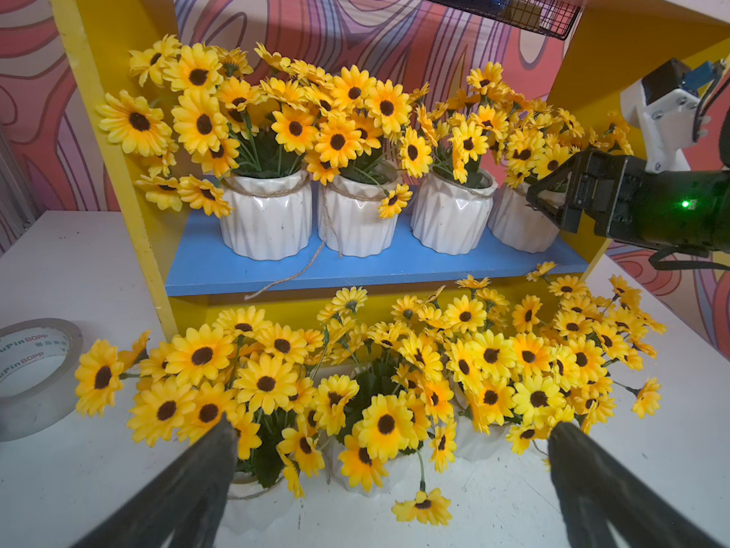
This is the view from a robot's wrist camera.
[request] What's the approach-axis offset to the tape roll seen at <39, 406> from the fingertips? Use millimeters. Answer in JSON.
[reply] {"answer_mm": 138}
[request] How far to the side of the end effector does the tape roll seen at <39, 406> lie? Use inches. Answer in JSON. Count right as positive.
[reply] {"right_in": -12.5}
